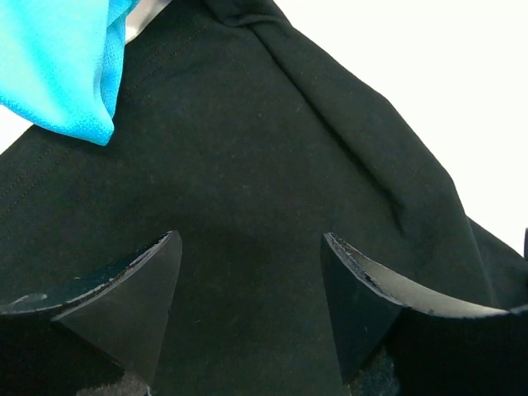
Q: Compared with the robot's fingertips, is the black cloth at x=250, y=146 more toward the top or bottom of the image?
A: The black cloth at x=250, y=146 is closer to the top edge than the robot's fingertips.
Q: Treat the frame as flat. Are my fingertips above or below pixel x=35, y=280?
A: The fingertips appear above pixel x=35, y=280 in the frame.
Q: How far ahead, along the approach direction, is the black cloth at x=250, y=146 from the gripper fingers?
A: 3.0 in in the pointing direction.
